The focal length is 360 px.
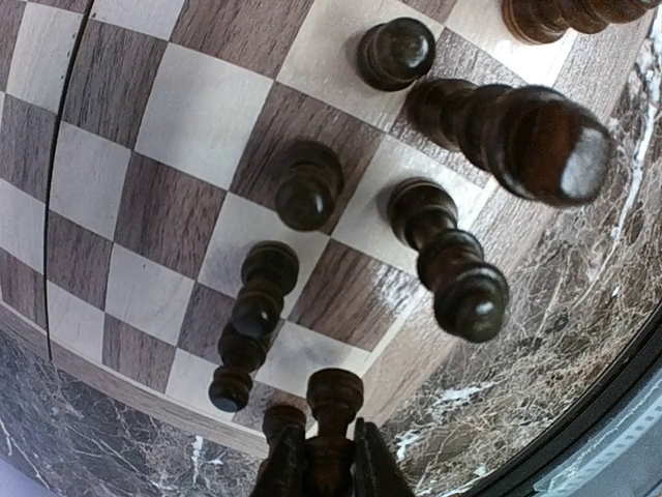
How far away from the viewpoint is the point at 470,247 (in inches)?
2.22

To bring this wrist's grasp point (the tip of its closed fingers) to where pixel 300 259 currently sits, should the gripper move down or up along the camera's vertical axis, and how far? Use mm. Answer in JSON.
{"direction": "up", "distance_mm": 51}

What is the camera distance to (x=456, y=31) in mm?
69

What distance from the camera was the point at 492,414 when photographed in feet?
0.527

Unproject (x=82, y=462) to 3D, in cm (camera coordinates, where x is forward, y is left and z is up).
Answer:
(22.4, 21.1, -18.7)

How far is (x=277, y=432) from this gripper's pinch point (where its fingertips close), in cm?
3.1

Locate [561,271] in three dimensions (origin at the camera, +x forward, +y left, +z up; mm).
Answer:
(123, -98, -9)

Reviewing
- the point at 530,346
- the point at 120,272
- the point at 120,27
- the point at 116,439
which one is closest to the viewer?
the point at 120,27

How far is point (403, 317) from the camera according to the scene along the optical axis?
0.104 meters

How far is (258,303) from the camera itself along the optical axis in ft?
0.244

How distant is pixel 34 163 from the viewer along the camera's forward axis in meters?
0.086

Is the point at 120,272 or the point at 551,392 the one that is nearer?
the point at 120,272

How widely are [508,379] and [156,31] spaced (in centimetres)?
19.3

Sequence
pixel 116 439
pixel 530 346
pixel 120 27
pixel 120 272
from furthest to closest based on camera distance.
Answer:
pixel 116 439 > pixel 530 346 > pixel 120 272 > pixel 120 27

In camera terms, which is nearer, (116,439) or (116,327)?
(116,327)

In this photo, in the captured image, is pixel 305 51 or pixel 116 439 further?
pixel 116 439

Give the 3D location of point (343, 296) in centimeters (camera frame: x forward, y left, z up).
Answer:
(10.2, -0.6, -1.3)

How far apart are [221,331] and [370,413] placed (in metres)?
0.064

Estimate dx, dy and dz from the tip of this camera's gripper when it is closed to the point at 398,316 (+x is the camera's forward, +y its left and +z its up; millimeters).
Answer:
(12, -21, 34)

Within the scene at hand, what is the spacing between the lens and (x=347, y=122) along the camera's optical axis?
81 millimetres

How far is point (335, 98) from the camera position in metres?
0.078

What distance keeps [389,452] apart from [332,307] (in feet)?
0.149

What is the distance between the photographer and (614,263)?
0.119m

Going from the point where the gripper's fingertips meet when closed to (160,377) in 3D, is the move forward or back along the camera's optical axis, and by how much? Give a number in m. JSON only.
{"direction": "forward", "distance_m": 0.030}

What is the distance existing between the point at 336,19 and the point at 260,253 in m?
0.060

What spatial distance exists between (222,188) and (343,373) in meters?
0.061

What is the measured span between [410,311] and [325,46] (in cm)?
7.6
